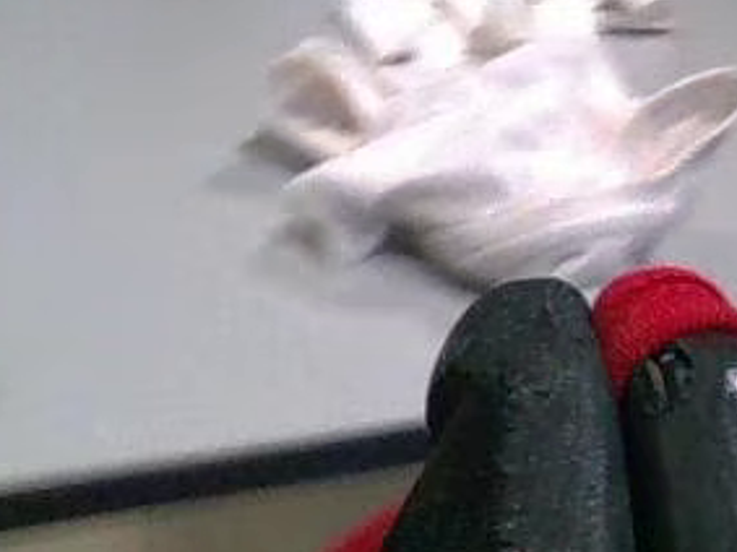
Give me the range from the camera to the point at (363, 420).
Its depth is about 12.0 inches.
Tell me the distance from the camera to the point at (462, 16).
22.2 inches from the camera.
Which lies at the greater depth: the point at (360, 19) or the point at (204, 371)?
The point at (360, 19) is further.
What depth would a depth sensor at the camera report for the point at (324, 391)?
Close to 12.5 inches.
Give the depth of the point at (378, 318) relative to the camera.
Approximately 13.8 inches.
